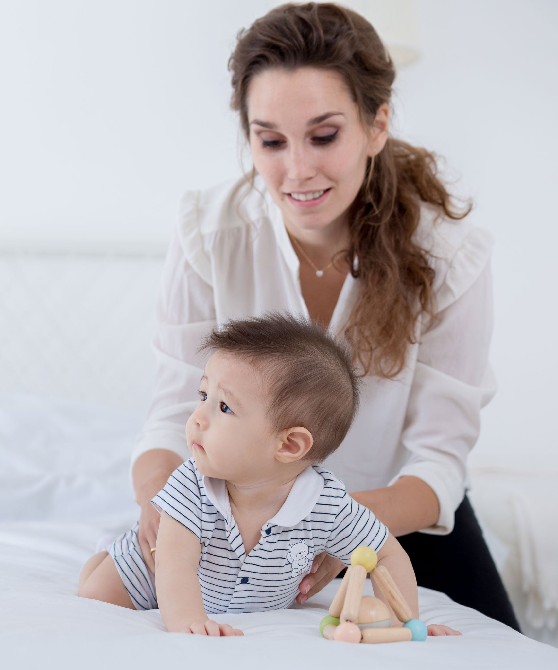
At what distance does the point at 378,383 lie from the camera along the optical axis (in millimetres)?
1209

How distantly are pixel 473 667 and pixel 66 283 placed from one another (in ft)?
6.34

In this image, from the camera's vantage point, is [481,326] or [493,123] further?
[493,123]

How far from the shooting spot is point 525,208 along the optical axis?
2131 millimetres

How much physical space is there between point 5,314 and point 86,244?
37 cm

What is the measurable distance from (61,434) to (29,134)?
1.04 m

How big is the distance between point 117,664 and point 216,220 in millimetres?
895

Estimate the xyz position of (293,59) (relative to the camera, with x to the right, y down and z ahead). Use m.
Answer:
(0.02, -0.44, 1.06)

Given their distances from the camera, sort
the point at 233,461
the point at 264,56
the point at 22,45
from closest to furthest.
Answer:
the point at 233,461
the point at 264,56
the point at 22,45

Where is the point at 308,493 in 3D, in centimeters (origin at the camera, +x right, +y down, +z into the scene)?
(3, 19, 78)

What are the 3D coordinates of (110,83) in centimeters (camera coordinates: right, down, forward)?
(-54, -81, 212)

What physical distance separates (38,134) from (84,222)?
12.1 inches

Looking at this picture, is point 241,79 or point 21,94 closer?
point 241,79

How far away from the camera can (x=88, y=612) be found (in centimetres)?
72

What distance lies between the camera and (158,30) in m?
2.11

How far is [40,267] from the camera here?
7.22 feet

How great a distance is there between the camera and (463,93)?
2.14m

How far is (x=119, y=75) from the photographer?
2.12 m

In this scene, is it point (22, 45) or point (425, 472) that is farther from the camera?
point (22, 45)

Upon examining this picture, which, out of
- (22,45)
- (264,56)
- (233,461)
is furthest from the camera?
(22,45)

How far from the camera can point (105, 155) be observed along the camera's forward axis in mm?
2162

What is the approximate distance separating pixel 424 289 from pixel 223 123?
127 cm

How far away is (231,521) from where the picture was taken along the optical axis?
30.4 inches
